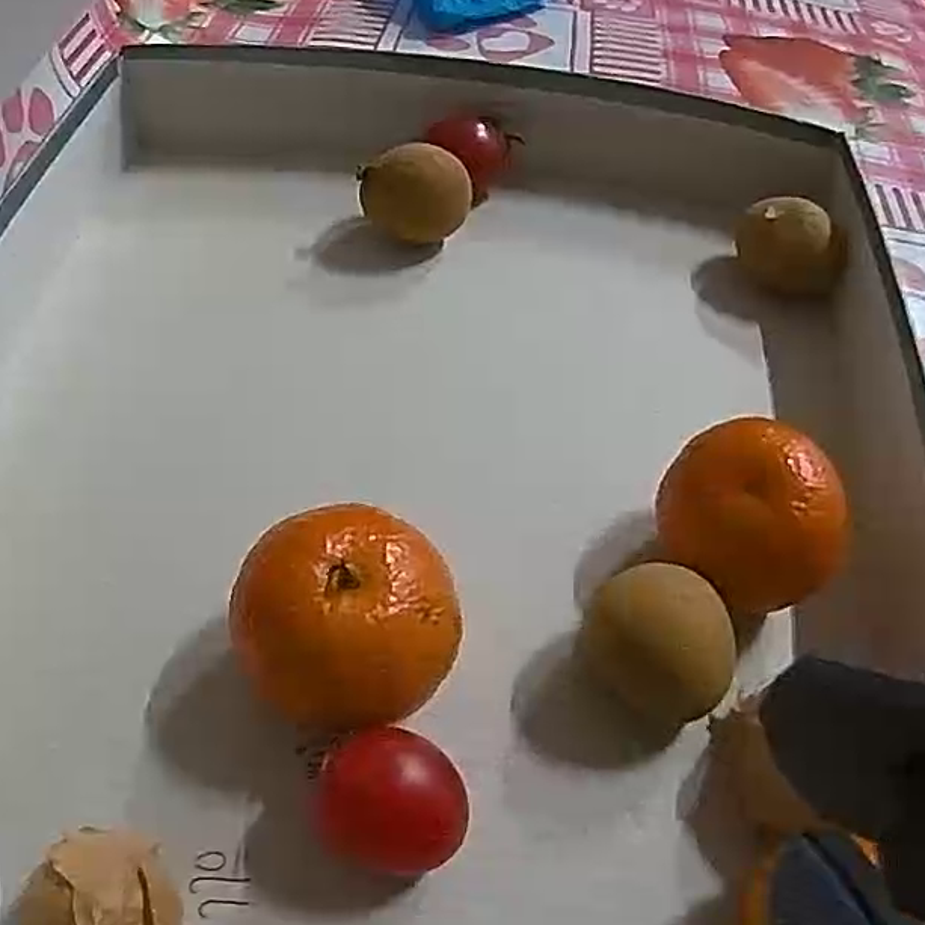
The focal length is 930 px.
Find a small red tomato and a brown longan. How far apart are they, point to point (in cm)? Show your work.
Small red tomato: pixel (391, 799), depth ≈ 13.7 cm
Brown longan: pixel (658, 640), depth ≈ 14.7 cm
Difference in the image plane ≈ 5.0 cm
Depth difference = 14.7 − 13.7 = 1.0 cm
Distance = √(difference in the image plane² + depth difference²) = √(5.0² + 1.0²) = 5.1 cm
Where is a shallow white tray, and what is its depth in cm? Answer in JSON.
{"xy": [912, 388], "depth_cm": 16.6}
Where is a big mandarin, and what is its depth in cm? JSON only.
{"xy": [346, 614], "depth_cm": 14.0}
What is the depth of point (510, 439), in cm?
19.7
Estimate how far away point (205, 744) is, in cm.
16.3
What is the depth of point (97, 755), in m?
0.16
